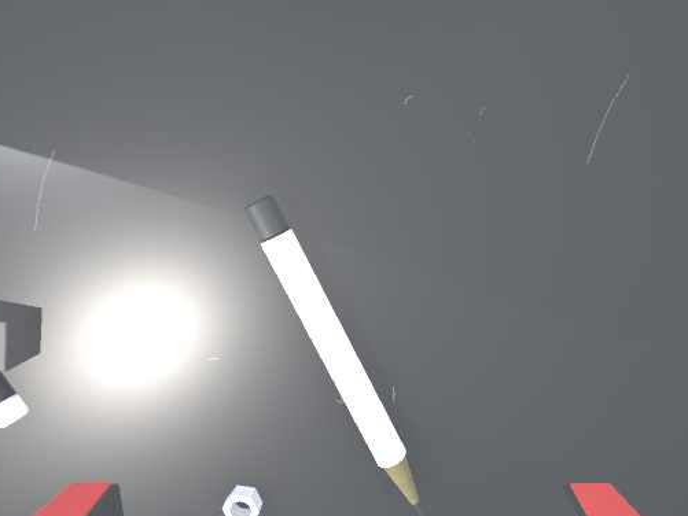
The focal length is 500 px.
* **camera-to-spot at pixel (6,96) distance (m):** 0.183
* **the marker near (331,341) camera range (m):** 0.177
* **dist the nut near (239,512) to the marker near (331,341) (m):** 0.088
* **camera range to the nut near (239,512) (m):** 0.203
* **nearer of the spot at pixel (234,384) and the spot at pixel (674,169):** spot at pixel (674,169)
